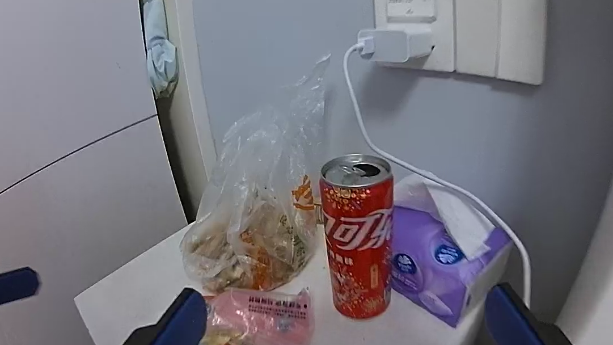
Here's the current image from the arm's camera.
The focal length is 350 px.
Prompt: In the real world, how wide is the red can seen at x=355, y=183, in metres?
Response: I'd estimate 0.049 metres.

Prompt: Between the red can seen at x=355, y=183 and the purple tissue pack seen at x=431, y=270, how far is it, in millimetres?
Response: Estimated: 109 millimetres.

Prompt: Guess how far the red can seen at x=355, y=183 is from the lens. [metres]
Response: Depth: 0.241 metres.

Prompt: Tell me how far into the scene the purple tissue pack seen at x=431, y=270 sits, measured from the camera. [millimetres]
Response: Its depth is about 287 millimetres.

